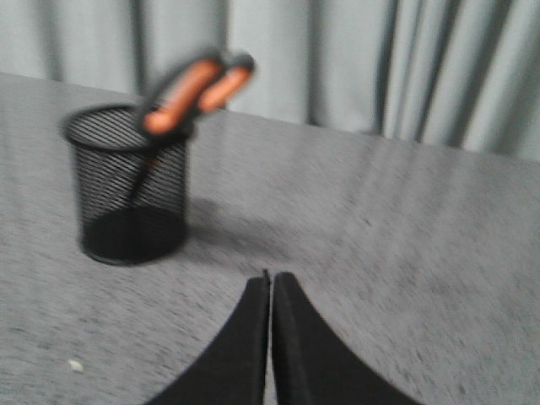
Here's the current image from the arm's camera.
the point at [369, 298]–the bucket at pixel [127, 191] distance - 18 cm
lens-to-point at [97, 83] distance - 68 cm
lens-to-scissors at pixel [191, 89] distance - 24 cm
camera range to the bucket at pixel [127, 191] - 27 cm
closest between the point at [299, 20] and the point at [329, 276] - the point at [329, 276]
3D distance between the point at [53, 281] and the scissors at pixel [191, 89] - 16 cm
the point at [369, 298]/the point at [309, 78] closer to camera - the point at [369, 298]
